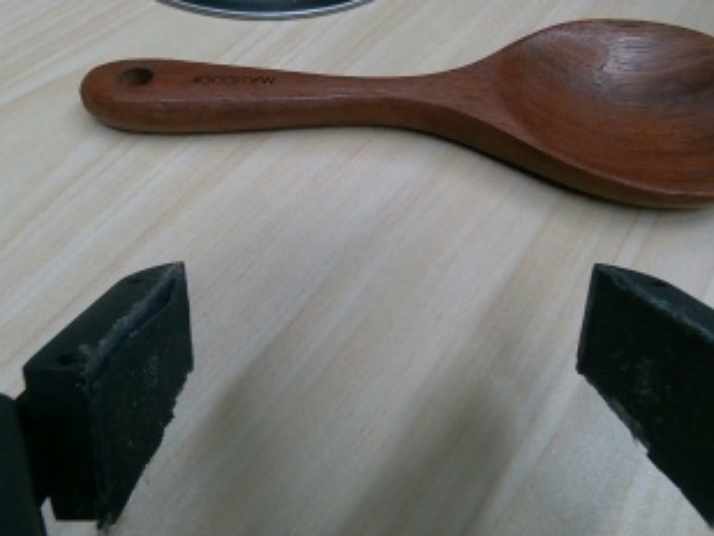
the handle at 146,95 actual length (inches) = 3.9
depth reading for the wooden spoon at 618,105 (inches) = 6.3
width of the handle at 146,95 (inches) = 0.7
